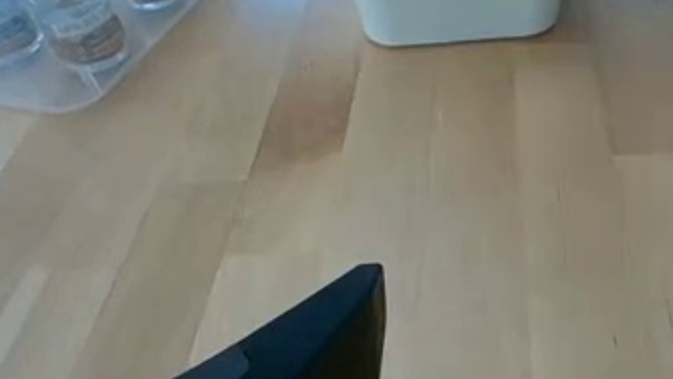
- Is the point at (192,365) nearer to the point the photo was taken from than the point at (230,55)? Answer yes or no.
- Yes.
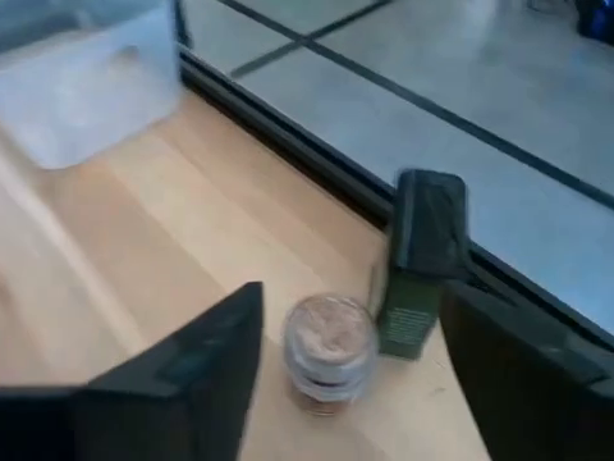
- Is the point at (129,365) nearer to the point the photo was taken from than the point at (276,48)? Answer yes or no.
- Yes.
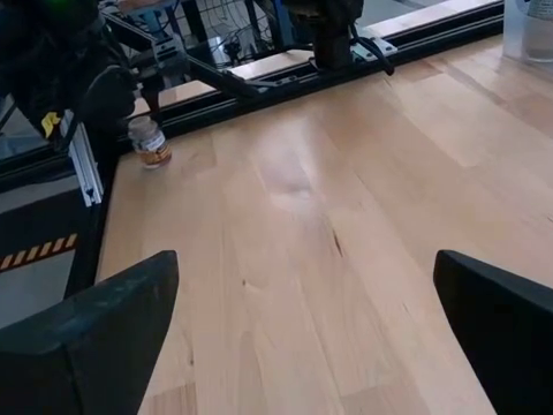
- Is the point at (539,214) nearer to the point the photo was taken from than the point at (248,76)? Answer yes or no.
- Yes.
